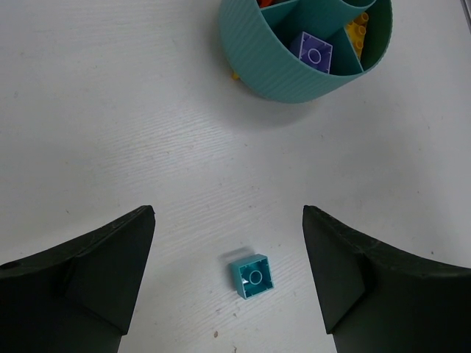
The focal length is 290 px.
Q1. If I push the purple lego at (310,49) from its right side, will it move away from the centre or toward the centre of the photo?
A1. toward the centre

Q2. Suppose the purple lego at (310,49) gets nudged to the right in the picture; would it end up more centred?
A2. no

